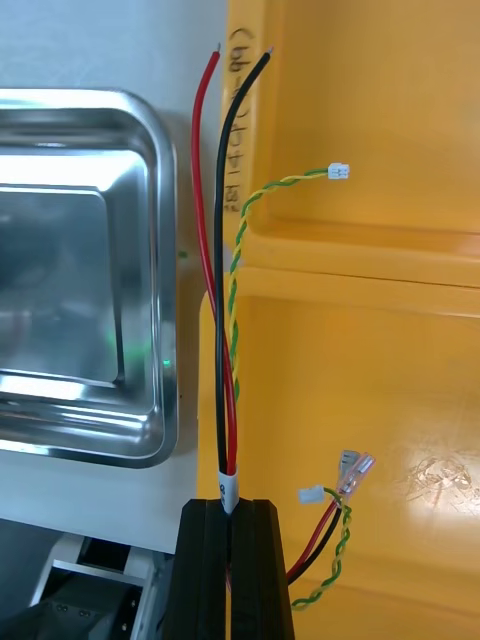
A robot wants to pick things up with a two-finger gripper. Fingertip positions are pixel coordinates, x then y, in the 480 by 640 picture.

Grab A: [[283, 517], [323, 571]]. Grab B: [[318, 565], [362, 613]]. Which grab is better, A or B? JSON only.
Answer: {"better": "A", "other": "misses"}

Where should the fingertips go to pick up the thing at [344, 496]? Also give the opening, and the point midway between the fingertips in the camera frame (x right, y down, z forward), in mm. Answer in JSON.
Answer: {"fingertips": [[281, 550], [345, 533]], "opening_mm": 42, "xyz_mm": [50, 136, 239]}

